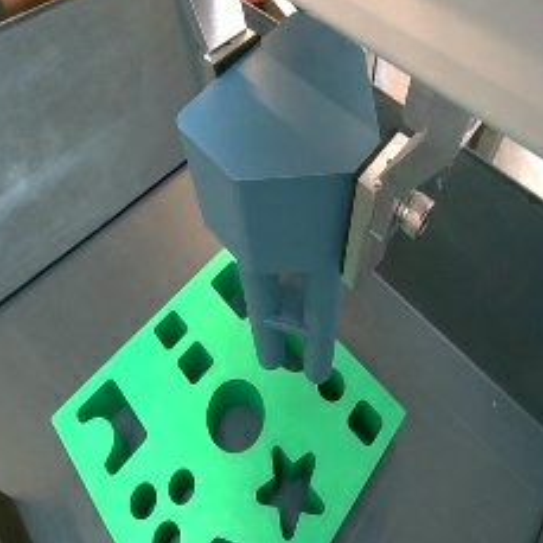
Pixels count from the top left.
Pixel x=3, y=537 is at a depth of 290mm.
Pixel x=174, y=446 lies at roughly 319mm from the camera.
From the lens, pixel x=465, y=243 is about 360mm away.
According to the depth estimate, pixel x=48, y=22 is 439mm from the camera.
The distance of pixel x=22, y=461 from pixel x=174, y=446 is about 167mm.
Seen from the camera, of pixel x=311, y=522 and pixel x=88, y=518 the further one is pixel x=88, y=518.
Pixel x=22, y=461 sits 360mm from the camera.
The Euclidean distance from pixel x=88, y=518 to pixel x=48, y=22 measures 415mm.
